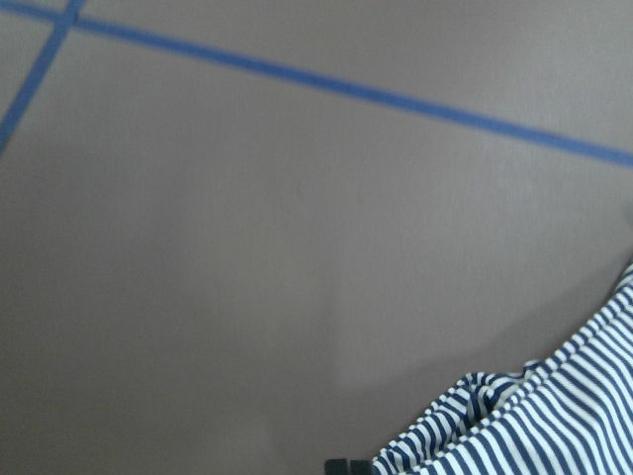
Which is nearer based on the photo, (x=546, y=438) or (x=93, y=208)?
(x=546, y=438)

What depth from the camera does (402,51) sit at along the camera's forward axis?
0.296 meters

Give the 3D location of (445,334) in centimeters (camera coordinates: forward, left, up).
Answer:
(23.5, -6.6, -4.8)

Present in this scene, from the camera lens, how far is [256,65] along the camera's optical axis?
28.8cm

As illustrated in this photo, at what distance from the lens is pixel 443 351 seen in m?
0.232

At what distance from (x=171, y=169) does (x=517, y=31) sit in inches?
9.52

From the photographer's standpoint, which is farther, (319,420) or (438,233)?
(438,233)

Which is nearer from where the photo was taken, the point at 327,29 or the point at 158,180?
the point at 158,180

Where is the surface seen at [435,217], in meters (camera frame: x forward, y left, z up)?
(0.256, -0.066, 0.013)

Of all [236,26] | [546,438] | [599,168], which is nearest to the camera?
[546,438]

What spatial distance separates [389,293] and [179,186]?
0.425 feet

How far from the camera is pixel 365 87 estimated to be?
11.22 inches

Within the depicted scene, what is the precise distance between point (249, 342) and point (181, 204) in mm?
86

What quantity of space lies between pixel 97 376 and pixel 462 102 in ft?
0.834

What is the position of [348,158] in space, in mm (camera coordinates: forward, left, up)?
(267, -18, 47)

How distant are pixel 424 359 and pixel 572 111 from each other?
0.601 ft

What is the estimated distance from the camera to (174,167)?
0.858 feet

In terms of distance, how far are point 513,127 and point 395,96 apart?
0.074m

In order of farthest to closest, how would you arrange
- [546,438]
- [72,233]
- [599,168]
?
[599,168] > [72,233] > [546,438]

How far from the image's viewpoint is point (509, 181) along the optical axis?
0.266 meters

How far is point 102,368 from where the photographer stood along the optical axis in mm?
222

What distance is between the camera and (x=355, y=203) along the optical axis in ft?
0.845

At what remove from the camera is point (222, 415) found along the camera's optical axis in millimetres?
217
